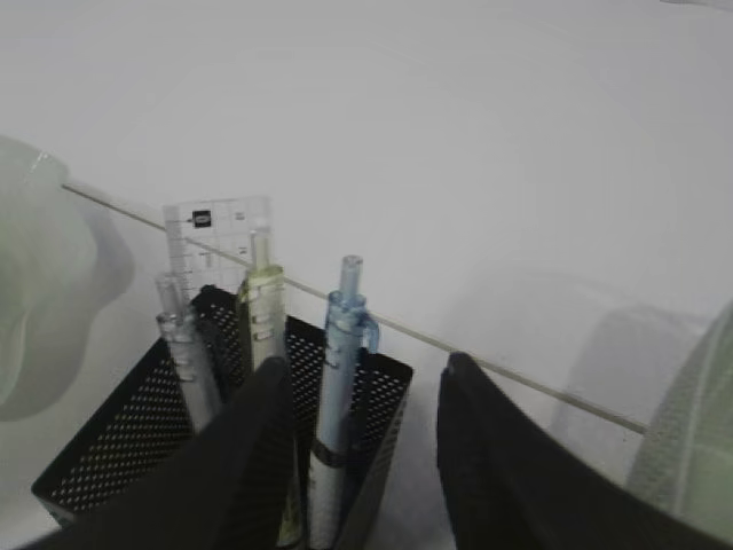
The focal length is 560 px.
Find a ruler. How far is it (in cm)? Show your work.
Position in the image: (204, 229)
Edges: (203, 202), (215, 285)
Apparent span = sqrt((215 - 203)**2 + (285 - 202)**2) = 84 px
Actual span ~ 2.5 cm
Depth = focal length * actual span / apparent span = 560 * 2.5 / 84 = 16.7 cm
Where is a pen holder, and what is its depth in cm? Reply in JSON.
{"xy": [141, 424], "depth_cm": 16.5}
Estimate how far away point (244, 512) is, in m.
0.077
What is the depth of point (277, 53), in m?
0.506
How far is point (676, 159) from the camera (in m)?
0.433
